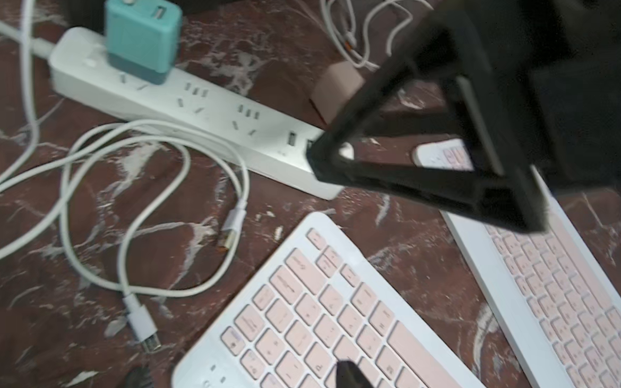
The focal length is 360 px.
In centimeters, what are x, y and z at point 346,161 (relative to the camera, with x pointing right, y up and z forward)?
(1.3, 1.3, 15.0)

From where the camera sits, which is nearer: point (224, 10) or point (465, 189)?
point (465, 189)

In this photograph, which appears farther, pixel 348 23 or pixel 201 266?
pixel 348 23

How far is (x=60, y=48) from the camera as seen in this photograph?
8.10 inches

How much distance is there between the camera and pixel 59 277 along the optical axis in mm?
181

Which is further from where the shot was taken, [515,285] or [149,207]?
[515,285]

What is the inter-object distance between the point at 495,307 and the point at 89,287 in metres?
0.300

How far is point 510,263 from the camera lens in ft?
1.138

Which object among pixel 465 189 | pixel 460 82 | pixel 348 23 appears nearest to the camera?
pixel 460 82

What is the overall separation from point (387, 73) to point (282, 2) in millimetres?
299

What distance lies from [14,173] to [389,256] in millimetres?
268

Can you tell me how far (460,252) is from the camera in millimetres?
334

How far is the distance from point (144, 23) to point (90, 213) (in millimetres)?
113

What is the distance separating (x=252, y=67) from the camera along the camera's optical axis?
311mm

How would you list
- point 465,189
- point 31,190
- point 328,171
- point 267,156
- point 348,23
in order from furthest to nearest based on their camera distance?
point 348,23 → point 267,156 → point 31,190 → point 328,171 → point 465,189

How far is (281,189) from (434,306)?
0.142 meters

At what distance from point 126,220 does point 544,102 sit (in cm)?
20.9

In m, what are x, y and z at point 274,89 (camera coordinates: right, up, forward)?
(-0.033, 0.087, 0.312)

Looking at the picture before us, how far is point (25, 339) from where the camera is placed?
0.164 meters

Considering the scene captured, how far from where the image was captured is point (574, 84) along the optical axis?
8.7cm

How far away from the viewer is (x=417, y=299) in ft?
0.959

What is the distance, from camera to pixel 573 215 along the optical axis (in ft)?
1.400

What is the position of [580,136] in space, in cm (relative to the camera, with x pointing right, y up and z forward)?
(5.8, 1.2, 9.1)
